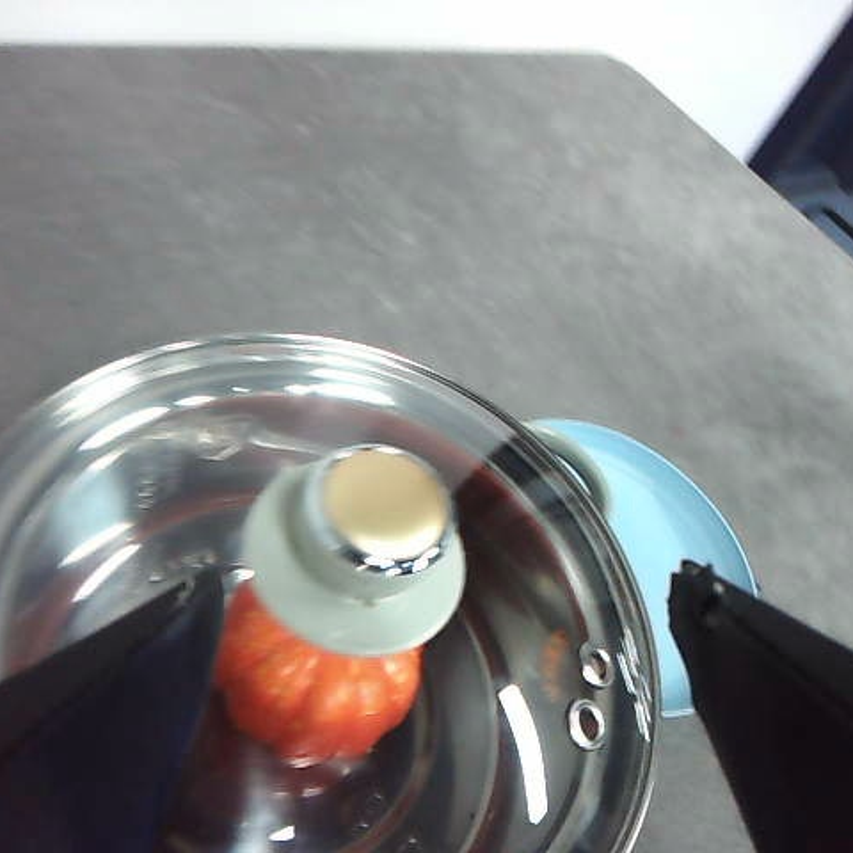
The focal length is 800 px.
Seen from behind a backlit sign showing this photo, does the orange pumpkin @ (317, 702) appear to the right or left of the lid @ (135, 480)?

Left

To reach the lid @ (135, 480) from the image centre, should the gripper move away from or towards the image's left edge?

Towards

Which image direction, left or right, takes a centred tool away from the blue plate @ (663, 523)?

Left

